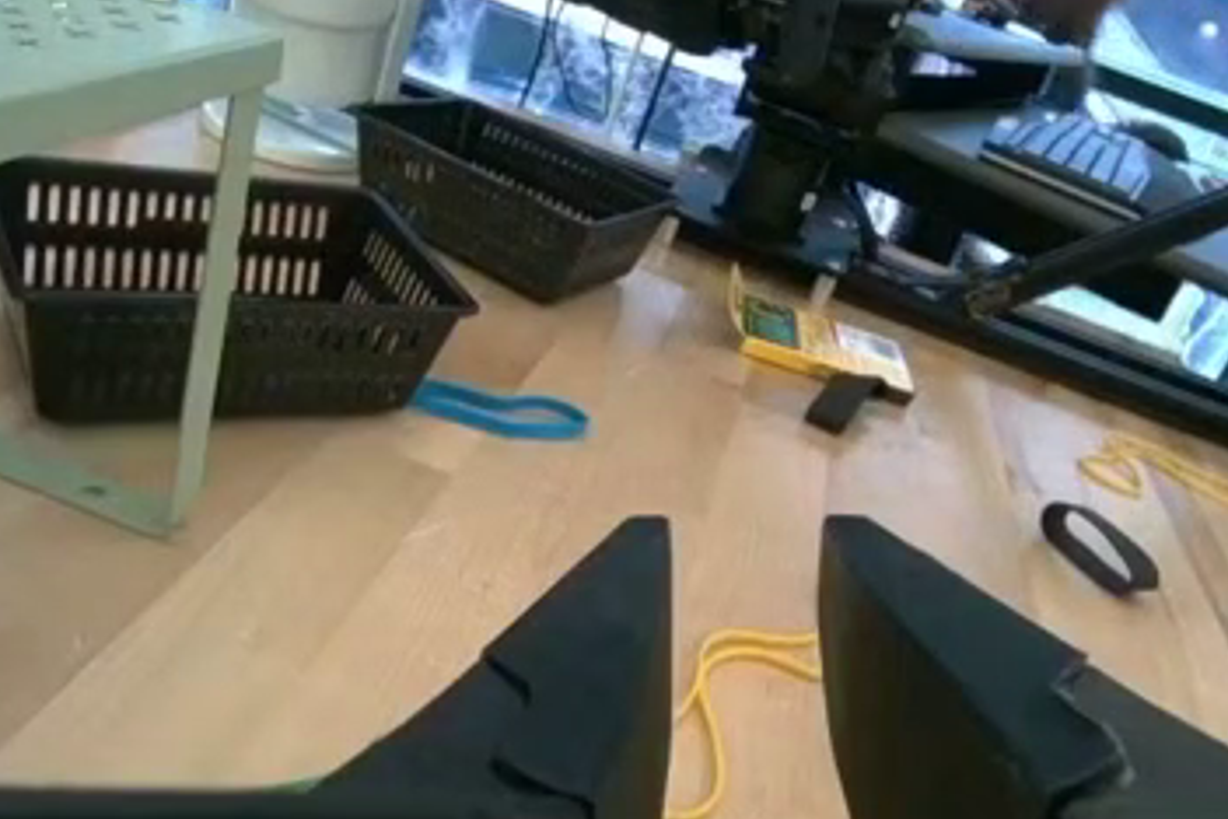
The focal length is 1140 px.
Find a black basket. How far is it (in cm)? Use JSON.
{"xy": [523, 204], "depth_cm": 56.5}
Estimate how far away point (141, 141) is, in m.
0.600
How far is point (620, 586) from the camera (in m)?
0.088
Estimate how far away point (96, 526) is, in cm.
33.5
